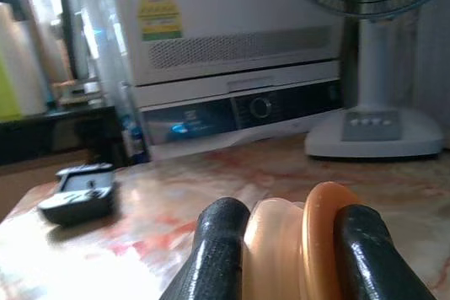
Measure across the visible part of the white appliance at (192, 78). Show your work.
True span ≈ 63.1 cm
Endpoints: (101, 78), (338, 78)
Apparent span = 338 − 101 = 237 px
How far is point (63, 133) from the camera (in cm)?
83.9
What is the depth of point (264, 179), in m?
0.548
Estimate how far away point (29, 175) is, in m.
0.809
